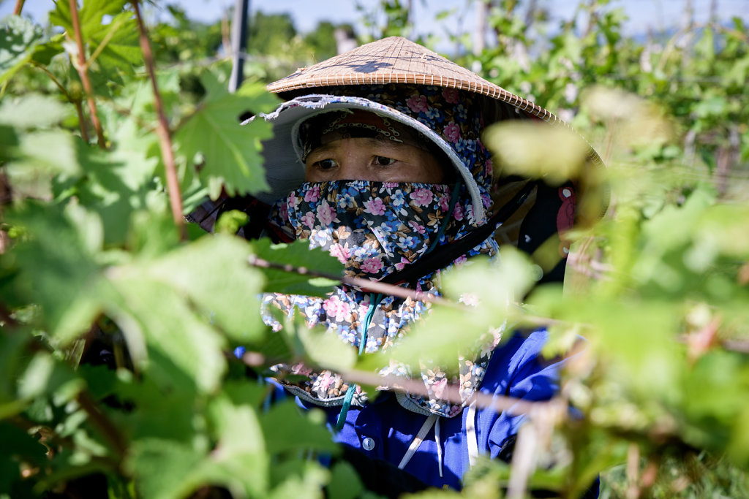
Query: Find the real distance, not the image one, between the floral neck wrap @ (384, 251) and the conical straw hat @ (408, 70).
A. 3 in B. 2 in C. 8 in D. 5 in
Result: C
Query: Need the conical straw hat @ (408, 70)'s length.
A. 58 in B. 24 in C. 37 in D. 15 in
Result: D
Query: Tell me the width of the woman @ (401, 228) in the real world.
A. 14 in B. 9 in
Result: A
